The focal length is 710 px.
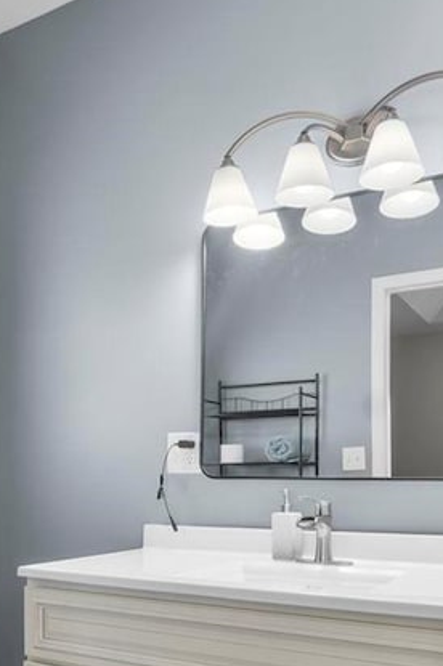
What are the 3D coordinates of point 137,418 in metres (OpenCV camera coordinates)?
(-0.27, 0.28, 2.25)

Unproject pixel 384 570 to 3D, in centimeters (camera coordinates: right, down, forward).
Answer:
(40, 58, 166)

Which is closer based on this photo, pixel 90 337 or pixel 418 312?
pixel 418 312

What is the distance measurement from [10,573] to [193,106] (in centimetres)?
164

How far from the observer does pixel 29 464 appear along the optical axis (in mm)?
2435

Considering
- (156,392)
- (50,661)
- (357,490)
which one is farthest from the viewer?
(156,392)

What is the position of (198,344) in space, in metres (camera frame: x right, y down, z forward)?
(-0.07, 0.05, 2.18)

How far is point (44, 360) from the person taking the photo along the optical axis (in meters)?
2.48

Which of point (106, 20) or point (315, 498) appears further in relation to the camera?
point (106, 20)

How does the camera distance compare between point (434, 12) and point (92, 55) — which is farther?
point (92, 55)

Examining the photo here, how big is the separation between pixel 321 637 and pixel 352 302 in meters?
0.97

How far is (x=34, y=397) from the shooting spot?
2.47 m

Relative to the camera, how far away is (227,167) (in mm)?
2068

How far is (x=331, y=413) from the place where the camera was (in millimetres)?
1917

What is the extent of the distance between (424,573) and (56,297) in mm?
1533

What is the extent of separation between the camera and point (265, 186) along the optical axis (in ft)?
7.11

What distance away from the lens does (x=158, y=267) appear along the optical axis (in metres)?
2.31

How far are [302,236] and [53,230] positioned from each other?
93 centimetres

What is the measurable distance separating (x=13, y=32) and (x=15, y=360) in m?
1.14

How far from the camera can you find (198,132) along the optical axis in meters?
2.31

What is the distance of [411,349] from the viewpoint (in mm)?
1854

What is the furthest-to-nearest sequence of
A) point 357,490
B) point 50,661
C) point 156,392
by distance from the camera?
point 156,392, point 357,490, point 50,661

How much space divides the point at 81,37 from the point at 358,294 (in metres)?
1.36
